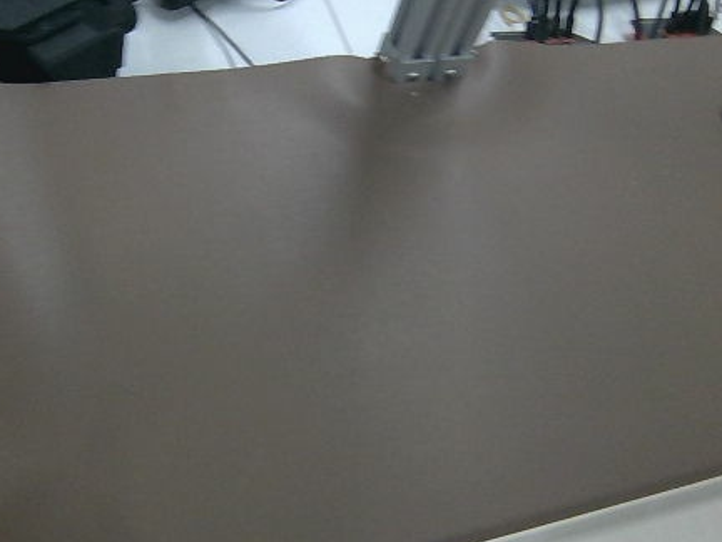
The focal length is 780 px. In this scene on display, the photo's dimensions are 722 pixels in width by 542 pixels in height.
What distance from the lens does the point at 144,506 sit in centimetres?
40.2

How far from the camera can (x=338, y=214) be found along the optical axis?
0.531 meters

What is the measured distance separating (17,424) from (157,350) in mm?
87

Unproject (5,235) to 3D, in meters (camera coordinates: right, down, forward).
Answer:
(-0.215, -0.022, 0.457)

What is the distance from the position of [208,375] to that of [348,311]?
0.100 metres

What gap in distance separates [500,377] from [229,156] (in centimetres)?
23.2

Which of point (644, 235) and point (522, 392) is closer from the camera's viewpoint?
point (522, 392)

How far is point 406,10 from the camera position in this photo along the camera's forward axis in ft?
1.833

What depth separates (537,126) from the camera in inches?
24.64

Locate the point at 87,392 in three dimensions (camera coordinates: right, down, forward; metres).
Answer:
(-0.153, 0.068, 0.423)

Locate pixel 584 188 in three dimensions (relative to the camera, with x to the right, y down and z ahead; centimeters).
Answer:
(16.8, -6.2, 60.6)

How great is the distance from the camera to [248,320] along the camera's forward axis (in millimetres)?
474

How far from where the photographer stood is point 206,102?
21.57 inches

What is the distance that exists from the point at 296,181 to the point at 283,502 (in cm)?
22.0

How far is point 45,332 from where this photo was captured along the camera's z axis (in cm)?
43.4

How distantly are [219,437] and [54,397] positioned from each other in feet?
0.310

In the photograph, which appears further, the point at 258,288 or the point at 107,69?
the point at 107,69

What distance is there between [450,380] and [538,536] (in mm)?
103

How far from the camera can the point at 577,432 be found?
49.7cm

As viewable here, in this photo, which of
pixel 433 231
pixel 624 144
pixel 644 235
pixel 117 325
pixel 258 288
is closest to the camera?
pixel 117 325

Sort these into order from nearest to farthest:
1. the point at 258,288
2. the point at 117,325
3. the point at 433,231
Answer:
1. the point at 117,325
2. the point at 258,288
3. the point at 433,231

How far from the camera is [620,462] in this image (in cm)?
49.5
